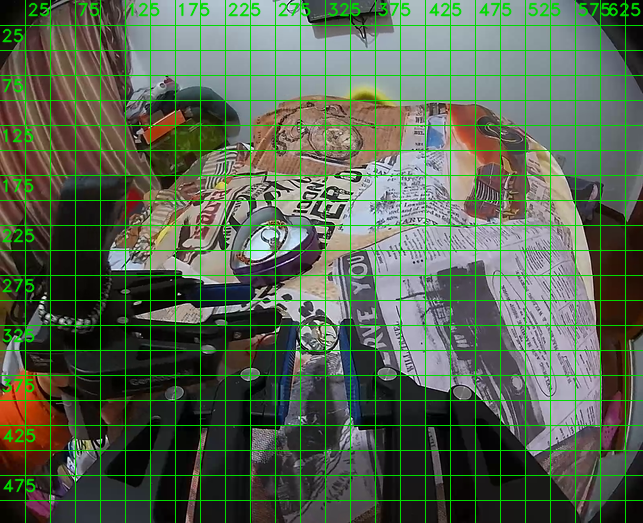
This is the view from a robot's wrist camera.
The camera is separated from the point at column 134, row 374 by 3.2 inches.
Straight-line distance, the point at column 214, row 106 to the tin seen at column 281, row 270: 62.2 inches.
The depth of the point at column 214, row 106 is 50.3 inches.
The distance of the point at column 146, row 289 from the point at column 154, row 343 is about 2.7 inches.
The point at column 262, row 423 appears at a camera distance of 2.5 inches.
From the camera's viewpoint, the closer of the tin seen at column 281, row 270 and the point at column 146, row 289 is the point at column 146, row 289.
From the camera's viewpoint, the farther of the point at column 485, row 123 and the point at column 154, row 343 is the point at column 485, row 123.
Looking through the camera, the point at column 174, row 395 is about 2.5 inches away.
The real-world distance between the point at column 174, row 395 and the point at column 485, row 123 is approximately 28.5 inches.
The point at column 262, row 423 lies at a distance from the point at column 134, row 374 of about 2.6 inches.
